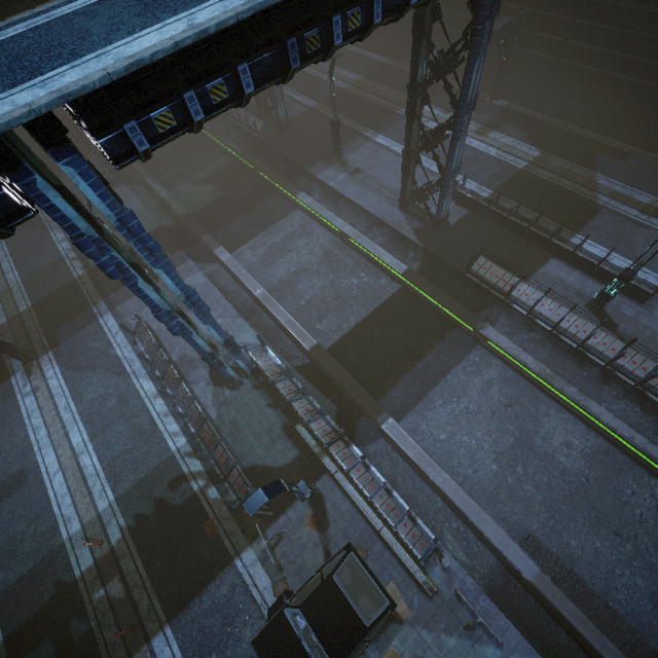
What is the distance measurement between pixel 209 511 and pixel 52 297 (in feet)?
53.9

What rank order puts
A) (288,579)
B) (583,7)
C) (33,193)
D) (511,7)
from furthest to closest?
1. (511,7)
2. (583,7)
3. (288,579)
4. (33,193)

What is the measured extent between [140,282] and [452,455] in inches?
523

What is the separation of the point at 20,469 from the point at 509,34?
117 feet

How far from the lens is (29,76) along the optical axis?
562 cm

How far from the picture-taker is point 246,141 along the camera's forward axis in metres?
26.6

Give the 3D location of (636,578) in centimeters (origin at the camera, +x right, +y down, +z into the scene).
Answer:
(1068, 864, 1141)

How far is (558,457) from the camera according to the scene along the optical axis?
13484 millimetres

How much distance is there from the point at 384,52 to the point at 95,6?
99.1ft

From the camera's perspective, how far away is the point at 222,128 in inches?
1114

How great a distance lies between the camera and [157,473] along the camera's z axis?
46.0 ft

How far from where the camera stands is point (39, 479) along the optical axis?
1451 cm

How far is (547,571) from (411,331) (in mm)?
10641

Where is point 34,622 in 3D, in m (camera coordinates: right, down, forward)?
(-10.71, 10.67, 11.96)

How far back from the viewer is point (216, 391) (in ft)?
51.0

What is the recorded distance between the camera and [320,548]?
12.0 metres

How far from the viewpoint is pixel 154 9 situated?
6.52 metres

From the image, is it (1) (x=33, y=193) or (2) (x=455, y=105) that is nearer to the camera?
(1) (x=33, y=193)

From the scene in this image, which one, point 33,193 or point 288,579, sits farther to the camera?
point 288,579

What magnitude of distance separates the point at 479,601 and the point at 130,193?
98.8ft

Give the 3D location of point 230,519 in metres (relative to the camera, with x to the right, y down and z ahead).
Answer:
(-3.83, 7.44, 12.83)

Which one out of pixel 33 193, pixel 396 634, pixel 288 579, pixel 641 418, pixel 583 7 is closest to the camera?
pixel 33 193
